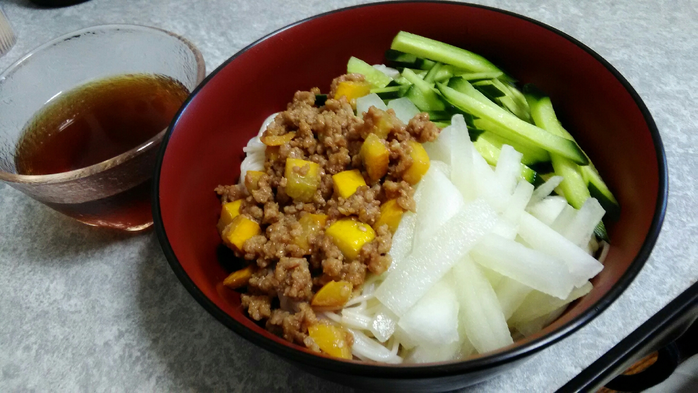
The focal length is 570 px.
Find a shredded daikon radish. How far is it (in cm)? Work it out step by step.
Location: (435, 257)
Opposite edges: (385, 304), (488, 206)
Apparent span = √((488 - 385)² + (304 - 206)²) = 142 px
Actual span ≈ 4.7 cm
Depth = focal length · actual span / apparent span = 570 · 4.7 / 142 = 18.9 cm
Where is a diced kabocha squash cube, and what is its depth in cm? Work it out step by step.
Location: (349, 236)
Opposite edges: (325, 231), (374, 238)
Apparent span = √((374 - 325)² + (238 - 231)²) = 49 px
Actual span ≈ 1.7 cm
Depth = focal length · actual span / apparent span = 570 · 1.7 / 49 = 19.8 cm
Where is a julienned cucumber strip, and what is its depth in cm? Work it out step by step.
Location: (515, 125)
Opposite edges: (438, 88), (588, 160)
Apparent span = √((588 - 438)² + (160 - 88)²) = 166 px
Actual span ≈ 6.5 cm
Depth = focal length · actual span / apparent span = 570 · 6.5 / 166 = 22.3 cm
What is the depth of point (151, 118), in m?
0.266
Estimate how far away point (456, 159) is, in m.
0.212
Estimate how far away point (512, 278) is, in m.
0.191
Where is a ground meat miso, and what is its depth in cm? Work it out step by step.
Location: (318, 204)
Opposite edges: (255, 319), (372, 107)
Apparent span = √((372 - 255)² + (319 - 107)²) = 242 px
Actual span ≈ 8.9 cm
Depth = focal length · actual span / apparent span = 570 · 8.9 / 242 = 21.0 cm
